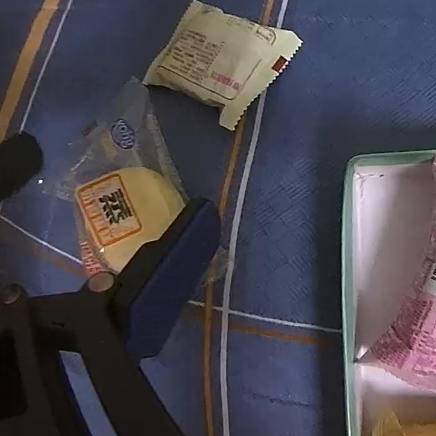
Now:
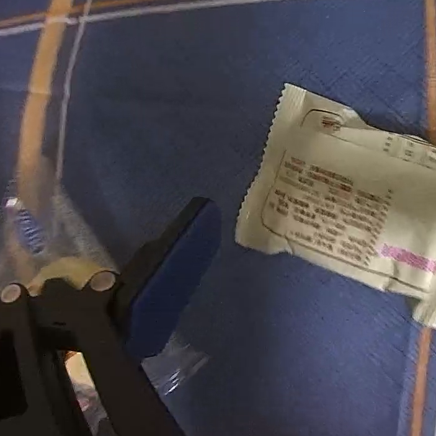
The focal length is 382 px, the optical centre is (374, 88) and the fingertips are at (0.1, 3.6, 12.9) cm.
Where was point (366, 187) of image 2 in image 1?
[212, 40]
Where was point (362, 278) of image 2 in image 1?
[198, 92]
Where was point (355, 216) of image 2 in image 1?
[202, 56]
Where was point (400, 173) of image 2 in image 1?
[230, 33]
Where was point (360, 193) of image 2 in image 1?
[208, 43]
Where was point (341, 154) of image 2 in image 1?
[205, 23]
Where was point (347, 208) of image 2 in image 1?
[200, 52]
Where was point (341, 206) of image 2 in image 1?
[197, 51]
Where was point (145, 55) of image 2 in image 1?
out of view
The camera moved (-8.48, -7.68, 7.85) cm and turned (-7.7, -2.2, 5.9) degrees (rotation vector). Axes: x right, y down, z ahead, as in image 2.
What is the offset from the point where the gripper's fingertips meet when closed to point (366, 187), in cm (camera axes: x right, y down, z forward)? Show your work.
In image 1: (212, 40)
Lens distortion: large, but it has little effect on this depth
Corrected for the turn = (212, 40) rotated by (7.7, 2.2, -5.9) degrees = (219, 4)
Shift in y = 4 - 187 = -183 px
Pixels from centre = 4 - 88 = -84 px
Depth = (focal length * move down - pixels from centre * move ahead) / shift = (382 * (-7.68) - (-84) * 7.85) / (-183) = (-2933.76 - (-659.4)) / (-183) = -2274.36 / (-183) = 12.4 cm
Right of the camera = (x - centre x) * depth / focal length = (366 - 374) * 12.4 / 382 = -0.3 cm
Down from the camera = (y - centre y) * depth / focal length = (187 - 88) * 12.4 / 382 = 3.2 cm
Offset = (right, down, depth) - fingertips = (-0.3, 3.2, 12.4) - (0.1, 3.6, 12.9) = (-0.4, -0.4, -0.5) cm
Between the fingers? yes
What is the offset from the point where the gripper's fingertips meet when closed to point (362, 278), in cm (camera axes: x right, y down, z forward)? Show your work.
In image 1: (198, 92)
Lens distortion: large, but it has little effect on this depth
Corrected for the turn = (198, 92) rotated by (7.7, 2.2, -5.9) degrees = (213, 58)
Shift in y = 58 - 278 = -220 px
Pixels from centre = 58 - 88 = -30 px
Depth = (focal length * move down - pixels from centre * move ahead) / shift = (382 * (-7.68) - (-30) * 7.85) / (-220) = (-2933.76 - (-235.5)) / (-220) = -2698.26 / (-220) = 12.3 cm
Right of the camera: about -0.4 cm
Down from the camera: about 6.8 cm
Offset = (right, down, depth) - fingertips = (-0.4, 6.8, 12.3) - (0.1, 3.6, 12.9) = (-0.5, 3.2, -0.6) cm
Between the fingers? no
